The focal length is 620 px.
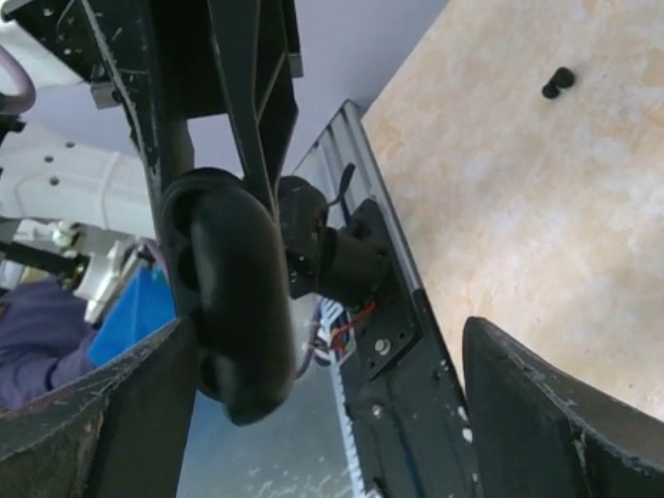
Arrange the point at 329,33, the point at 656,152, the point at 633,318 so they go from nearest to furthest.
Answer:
the point at 633,318, the point at 656,152, the point at 329,33

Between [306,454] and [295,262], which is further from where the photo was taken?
[306,454]

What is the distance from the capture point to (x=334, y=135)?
80.7 centimetres

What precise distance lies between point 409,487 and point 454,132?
1.038 ft

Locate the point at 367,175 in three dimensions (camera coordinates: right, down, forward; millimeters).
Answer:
(39, -82, 686)

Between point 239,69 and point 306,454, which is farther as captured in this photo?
point 306,454

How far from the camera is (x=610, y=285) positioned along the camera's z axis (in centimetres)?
37.6

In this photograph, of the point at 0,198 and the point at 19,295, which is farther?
the point at 19,295

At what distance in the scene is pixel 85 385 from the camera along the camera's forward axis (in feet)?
0.33

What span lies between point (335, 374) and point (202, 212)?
0.45 m

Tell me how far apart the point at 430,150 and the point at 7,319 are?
4.539ft

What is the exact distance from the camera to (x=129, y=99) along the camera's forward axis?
177 millimetres

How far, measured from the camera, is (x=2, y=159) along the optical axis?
0.47 meters

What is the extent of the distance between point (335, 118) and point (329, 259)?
333 millimetres

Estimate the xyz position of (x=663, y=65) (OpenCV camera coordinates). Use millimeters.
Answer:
(220, -122, 401)

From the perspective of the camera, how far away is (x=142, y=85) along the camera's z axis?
17.7 centimetres

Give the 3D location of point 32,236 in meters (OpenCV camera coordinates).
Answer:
(-0.650, -0.027, 1.354)

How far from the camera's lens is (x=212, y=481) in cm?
72.3

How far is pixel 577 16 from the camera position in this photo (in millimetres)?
492

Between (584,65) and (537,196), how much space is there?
10.9cm

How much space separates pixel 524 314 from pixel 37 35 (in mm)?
340

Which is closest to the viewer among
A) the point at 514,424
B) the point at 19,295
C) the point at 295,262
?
the point at 514,424

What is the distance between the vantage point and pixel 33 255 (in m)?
1.36
